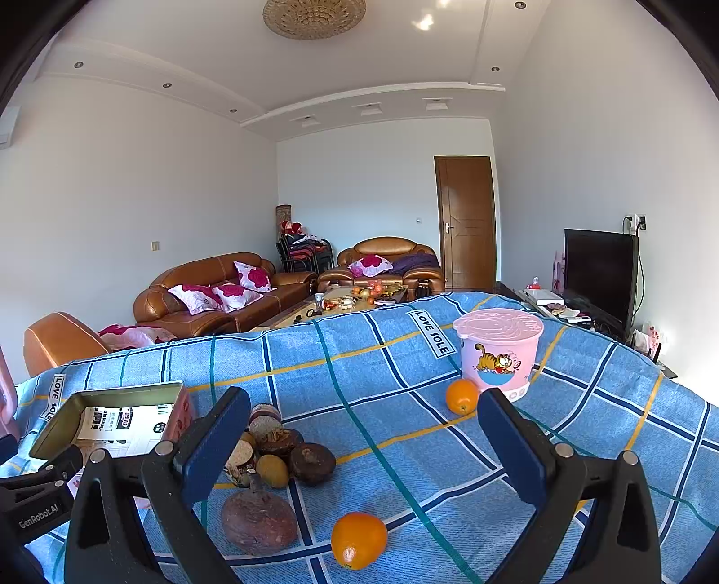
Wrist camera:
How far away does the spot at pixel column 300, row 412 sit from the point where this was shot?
It's roughly 28.9 centimetres from the lens.
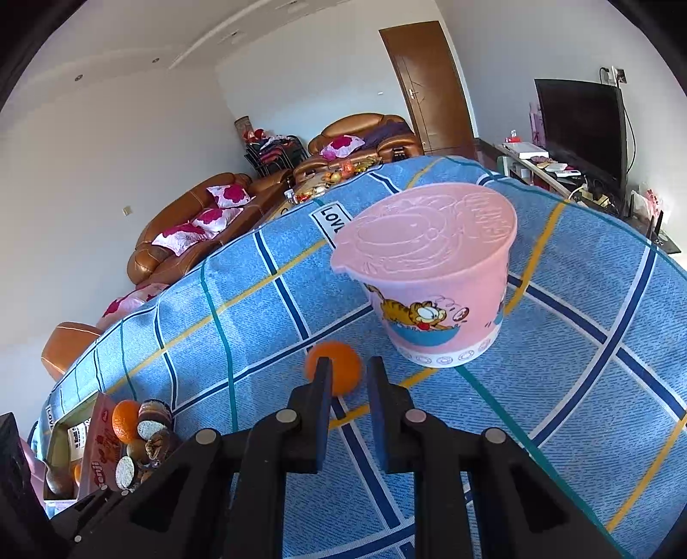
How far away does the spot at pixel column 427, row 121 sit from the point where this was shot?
It's roughly 312.9 centimetres from the lens.
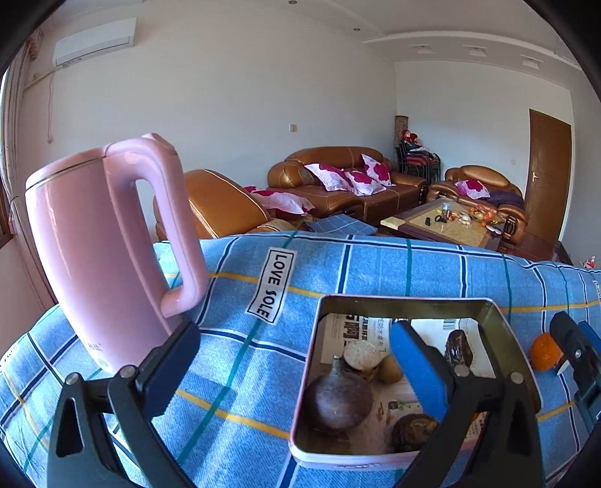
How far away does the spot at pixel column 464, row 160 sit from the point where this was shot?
It's roughly 282.7 centimetres from the lens.
